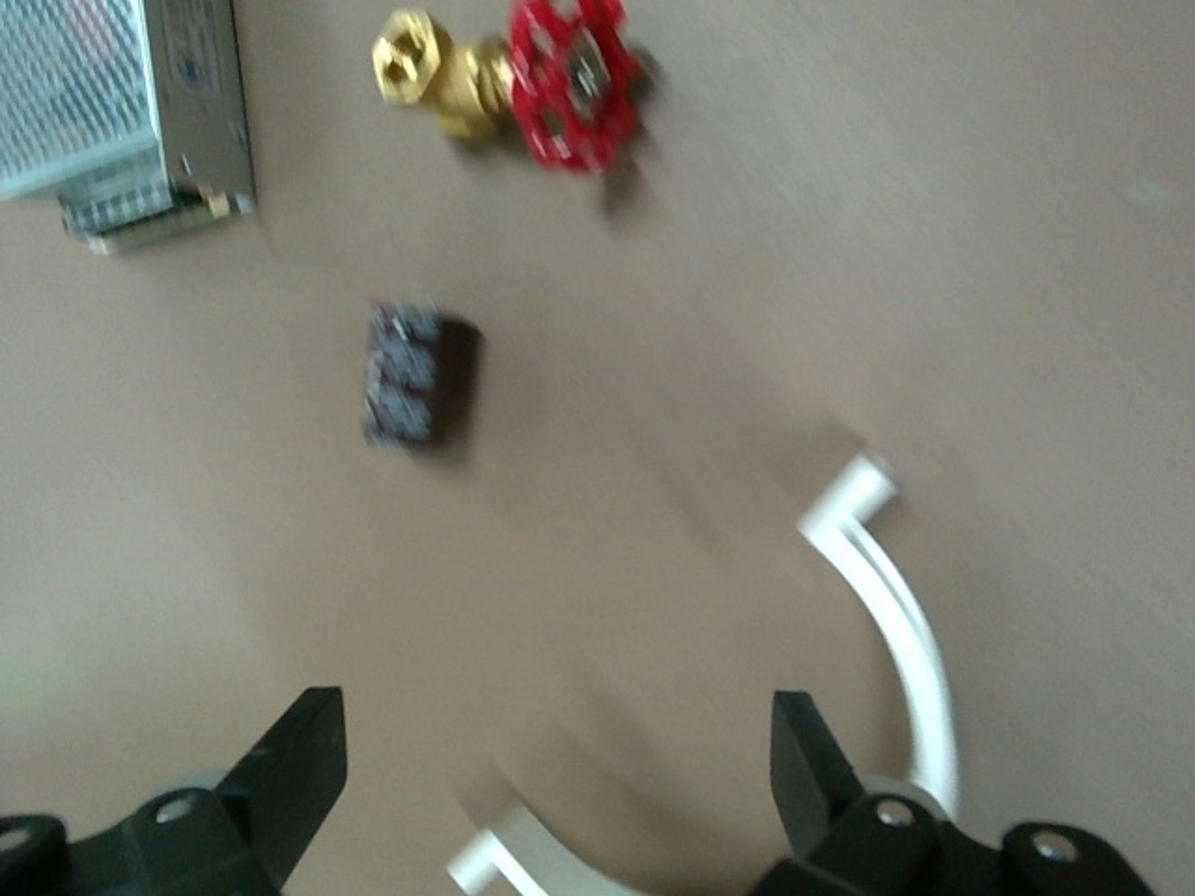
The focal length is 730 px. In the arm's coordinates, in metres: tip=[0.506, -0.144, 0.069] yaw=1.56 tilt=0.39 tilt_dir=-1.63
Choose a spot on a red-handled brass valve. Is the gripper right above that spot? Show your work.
Red-handled brass valve: pixel (566, 73)
Where the gripper would land: (660, 631)
Offset right in the picture ≈ -0.010 m
Offset up in the picture ≈ 0.160 m
Picture right, in the arm's axes = (cos(yaw), sin(yaw)) = (cos(1.56), sin(1.56)) = (0.011, 1.000)
Picture up, in the arm's axes = (-sin(yaw), cos(yaw)) = (-1.000, 0.011)
Move = offset right × picture right + offset up × picture up = -0.010 × (0.011, 1.000) + 0.160 × (-1.000, 0.011) = (-0.160, -0.008) m
Target = tip + move = (0.506, -0.144) + (-0.160, -0.008) = (0.346, -0.152) m
Length of the move = √((-0.160)² + (-0.008)²) = 0.160 m
Lined up (within 0.02 m)? 0.160 ≥ 0.02, so no
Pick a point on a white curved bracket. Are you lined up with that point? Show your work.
White curved bracket: pixel (865, 486)
Where the gripper would land: (660, 631)
Offset right in the picture ≈ 0.063 m
Offset up in the picture ≈ 0.052 m
Picture right, in the arm's axes = (cos(yaw), sin(yaw)) = (cos(1.56), sin(1.56)) = (0.011, 1.000)
Picture up, in the arm's axes = (-sin(yaw), cos(yaw)) = (-1.000, 0.011)
Move = offset right × picture right + offset up × picture up = 0.063 × (0.011, 1.000) + 0.052 × (-1.000, 0.011) = (-0.051, 0.064) m
Target = tip + move = (0.506, -0.144) + (-0.051, 0.064) = (0.455, -0.080) m
Length of the move = √((-0.051)² + 0.064²) = 0.082 m
Lined up (within 0.02 m)? 0.082 ≥ 0.02, so no
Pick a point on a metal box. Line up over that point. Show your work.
Metal box: pixel (122, 103)
Where the gripper would land: (660, 631)
Offset right in the picture ≈ -0.194 m
Offset up in the picture ≈ 0.188 m
Picture right, in the arm's axes = (cos(yaw), sin(yaw)) = (cos(1.56), sin(1.56)) = (0.011, 1.000)
Picture up, in the arm's axes = (-sin(yaw), cos(yaw)) = (-1.000, 0.011)
Move = offset right × picture right + offset up × picture up = -0.194 × (0.011, 1.000) + 0.188 × (-1.000, 0.011) = (-0.190, -0.192) m
Target = tip + move = (0.506, -0.144) + (-0.190, -0.192) = (0.316, -0.336) m
Length of the move = √((-0.190)² + (-0.192)²) = 0.270 m
Lined up already (within 0.02 m)? 0.270 ≥ 0.02, so no
